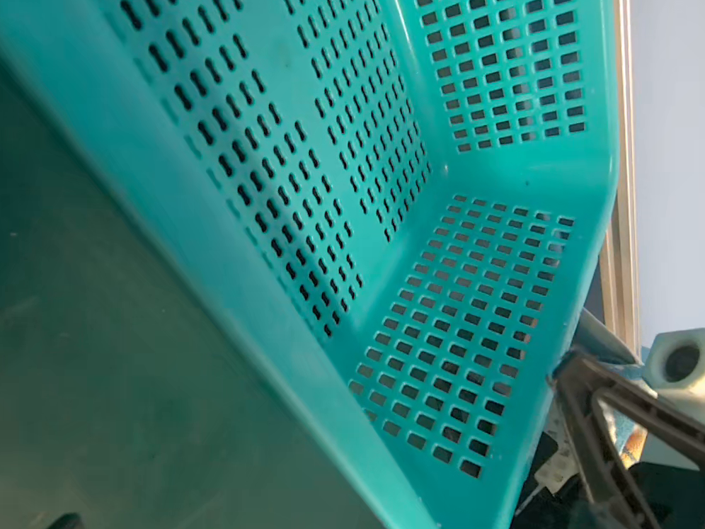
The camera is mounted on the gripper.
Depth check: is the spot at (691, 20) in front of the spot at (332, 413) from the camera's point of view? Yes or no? No
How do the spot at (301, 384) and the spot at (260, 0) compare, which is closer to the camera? spot at (301, 384)
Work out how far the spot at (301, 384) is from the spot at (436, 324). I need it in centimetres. 17.1
